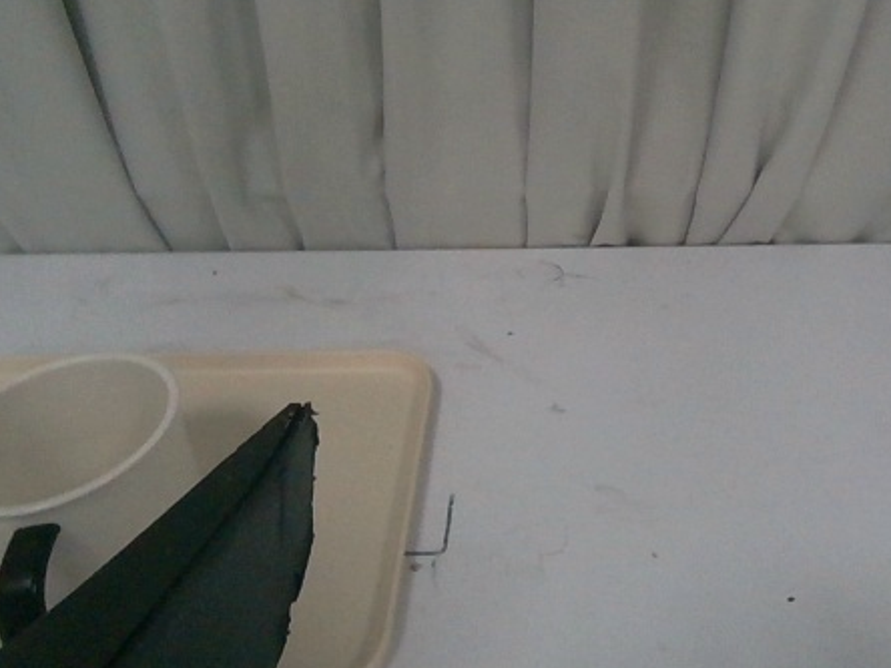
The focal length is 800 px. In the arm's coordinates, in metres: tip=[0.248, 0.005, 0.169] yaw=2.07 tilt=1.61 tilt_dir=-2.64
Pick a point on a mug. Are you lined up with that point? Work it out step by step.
Mug: at (49, 436)
Where the gripper would land, going straight down: below the image
Offset right in the image ≈ -0.244 m
Offset up in the image ≈ 0.202 m
Image right, in the arm's axes = (cos(yaw), sin(yaw)) = (cos(2.07), sin(2.07)) = (-0.479, 0.878)
Image up, in the arm's axes = (-sin(yaw), cos(yaw)) = (-0.878, -0.479)
Move = offset right × image right + offset up × image up = -0.244 × (-0.479, 0.878) + 0.202 × (-0.878, -0.479) = (-0.060, -0.311) m
New position = tip + move = (0.248, 0.005) + (-0.060, -0.311) = (0.188, -0.306) m
Distance to move = √((-0.060)² + (-0.311)²) = 0.317 m
Lined up (within 0.02 m)? 0.317 ≥ 0.02, so no
